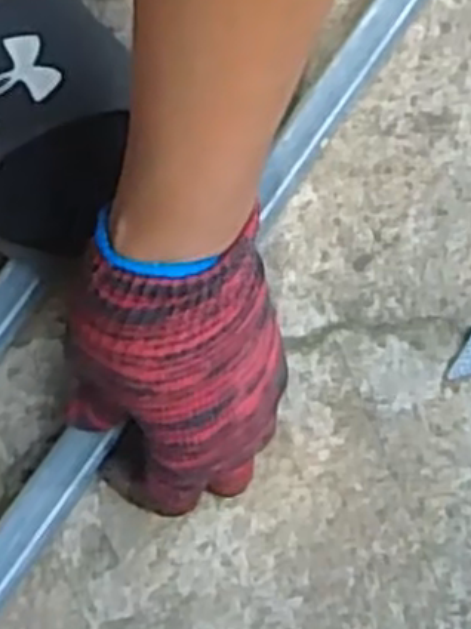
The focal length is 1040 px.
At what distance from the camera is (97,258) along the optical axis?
40.1 cm

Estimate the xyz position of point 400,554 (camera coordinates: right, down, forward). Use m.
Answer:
(0.075, 0.109, 0.474)

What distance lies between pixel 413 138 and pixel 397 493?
0.183m

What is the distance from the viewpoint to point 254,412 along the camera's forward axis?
447 mm

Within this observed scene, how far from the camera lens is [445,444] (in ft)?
1.594

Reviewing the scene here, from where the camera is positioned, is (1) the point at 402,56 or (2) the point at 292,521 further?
(1) the point at 402,56

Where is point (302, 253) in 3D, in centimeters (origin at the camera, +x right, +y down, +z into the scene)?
(3.4, -3.1, 52.2)

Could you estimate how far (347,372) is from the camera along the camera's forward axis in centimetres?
50.3

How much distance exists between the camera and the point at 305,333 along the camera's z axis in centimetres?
51.2

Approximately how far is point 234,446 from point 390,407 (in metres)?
0.088

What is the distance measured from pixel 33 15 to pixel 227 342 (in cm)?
18.7

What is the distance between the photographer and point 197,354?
1.365ft

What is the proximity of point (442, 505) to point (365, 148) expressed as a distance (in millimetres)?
185

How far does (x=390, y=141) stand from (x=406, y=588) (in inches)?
8.78

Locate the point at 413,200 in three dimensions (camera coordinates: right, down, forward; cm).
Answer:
(9.1, -5.8, 52.4)

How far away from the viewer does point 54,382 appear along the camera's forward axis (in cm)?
51.8

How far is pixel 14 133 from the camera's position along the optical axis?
489 mm

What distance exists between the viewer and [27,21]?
1.591ft

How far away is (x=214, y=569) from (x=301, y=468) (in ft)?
0.197
